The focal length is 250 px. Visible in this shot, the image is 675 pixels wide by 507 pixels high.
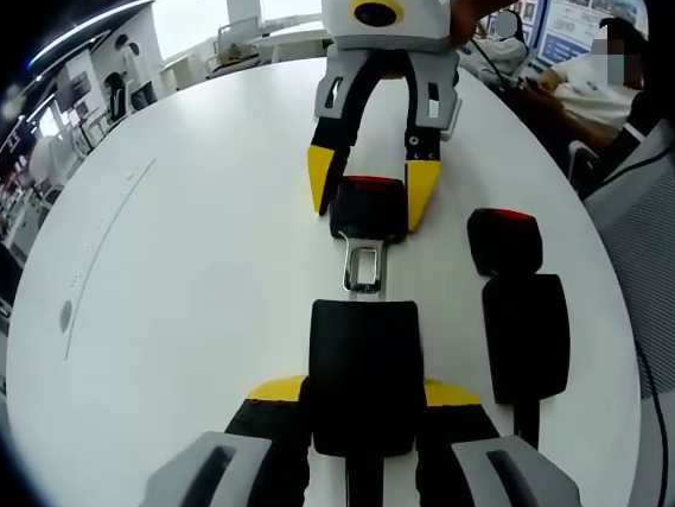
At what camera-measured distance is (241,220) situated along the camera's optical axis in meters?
0.19

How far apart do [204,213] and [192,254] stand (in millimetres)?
45

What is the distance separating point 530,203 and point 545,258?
0.07 m

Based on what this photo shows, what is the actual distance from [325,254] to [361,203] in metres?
0.04

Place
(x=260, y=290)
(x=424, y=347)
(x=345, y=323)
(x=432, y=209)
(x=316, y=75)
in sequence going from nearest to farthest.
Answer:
(x=345, y=323) → (x=424, y=347) → (x=260, y=290) → (x=432, y=209) → (x=316, y=75)

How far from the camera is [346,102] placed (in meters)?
0.16

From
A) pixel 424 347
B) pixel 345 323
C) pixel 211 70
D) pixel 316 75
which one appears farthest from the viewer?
pixel 211 70

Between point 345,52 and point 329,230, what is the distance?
14.2 centimetres

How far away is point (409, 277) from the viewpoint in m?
0.15

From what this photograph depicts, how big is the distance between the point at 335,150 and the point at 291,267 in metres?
0.09

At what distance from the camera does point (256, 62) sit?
6.013ft

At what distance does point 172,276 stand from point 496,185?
298 mm

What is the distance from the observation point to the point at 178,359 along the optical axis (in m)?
0.13

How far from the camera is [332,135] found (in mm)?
167

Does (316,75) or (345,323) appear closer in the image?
(345,323)

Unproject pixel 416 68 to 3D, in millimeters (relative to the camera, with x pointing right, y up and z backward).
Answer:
(51, 129, -133)

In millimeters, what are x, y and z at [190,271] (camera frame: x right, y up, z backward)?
(-114, -12, -171)

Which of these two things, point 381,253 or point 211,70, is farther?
point 211,70

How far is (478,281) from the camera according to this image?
14.9 cm

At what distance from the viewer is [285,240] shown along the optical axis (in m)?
0.18

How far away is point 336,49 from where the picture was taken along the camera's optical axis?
5.87 inches

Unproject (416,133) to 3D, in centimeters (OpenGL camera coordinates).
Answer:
(5.1, 7.9, -14.6)
